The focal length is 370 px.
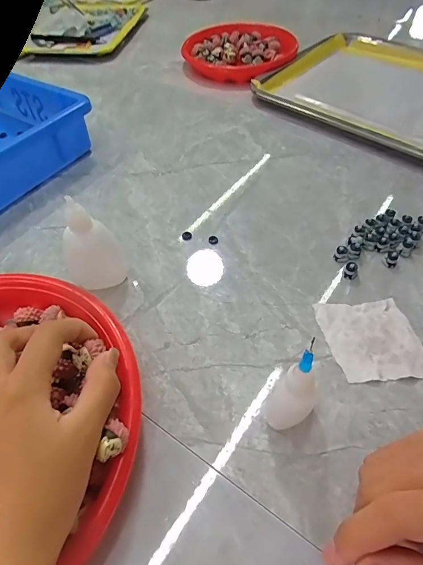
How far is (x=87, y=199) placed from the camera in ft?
1.311

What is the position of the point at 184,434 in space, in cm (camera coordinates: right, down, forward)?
(-1.8, 10.0, 24.1)

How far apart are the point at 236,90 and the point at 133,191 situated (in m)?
0.252

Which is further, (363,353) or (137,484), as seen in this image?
(363,353)

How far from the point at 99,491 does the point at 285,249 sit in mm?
237

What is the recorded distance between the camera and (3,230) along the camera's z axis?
37.2cm

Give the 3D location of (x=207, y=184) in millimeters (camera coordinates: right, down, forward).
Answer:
(-4, -108, 404)

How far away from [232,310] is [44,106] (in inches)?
14.49

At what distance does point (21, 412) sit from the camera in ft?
0.569

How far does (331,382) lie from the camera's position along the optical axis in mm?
258

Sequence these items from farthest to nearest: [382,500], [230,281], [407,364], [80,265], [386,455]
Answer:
1. [230,281]
2. [80,265]
3. [407,364]
4. [386,455]
5. [382,500]

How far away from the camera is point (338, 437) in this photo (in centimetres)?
23.5

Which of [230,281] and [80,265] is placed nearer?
[80,265]

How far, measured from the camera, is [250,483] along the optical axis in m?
0.222

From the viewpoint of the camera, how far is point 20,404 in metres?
0.176

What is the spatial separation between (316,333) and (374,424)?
7.4 cm

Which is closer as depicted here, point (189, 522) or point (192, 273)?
point (189, 522)

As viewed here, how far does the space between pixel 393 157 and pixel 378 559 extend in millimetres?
389

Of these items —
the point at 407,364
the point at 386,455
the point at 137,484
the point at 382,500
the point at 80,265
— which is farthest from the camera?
the point at 80,265

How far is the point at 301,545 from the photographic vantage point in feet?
0.664

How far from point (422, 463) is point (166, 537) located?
0.142 m

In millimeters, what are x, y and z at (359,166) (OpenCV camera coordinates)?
(166, -131, 412)

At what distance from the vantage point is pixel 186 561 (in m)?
0.200
